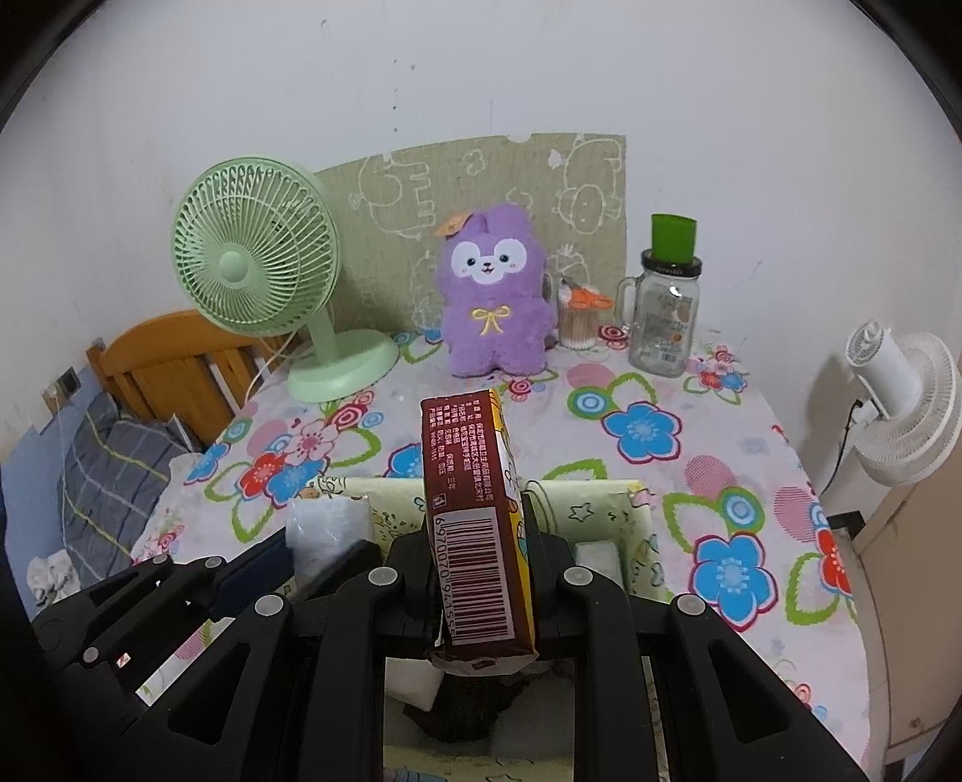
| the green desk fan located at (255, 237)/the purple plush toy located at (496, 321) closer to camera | green desk fan |
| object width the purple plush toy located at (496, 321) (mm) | 119 |
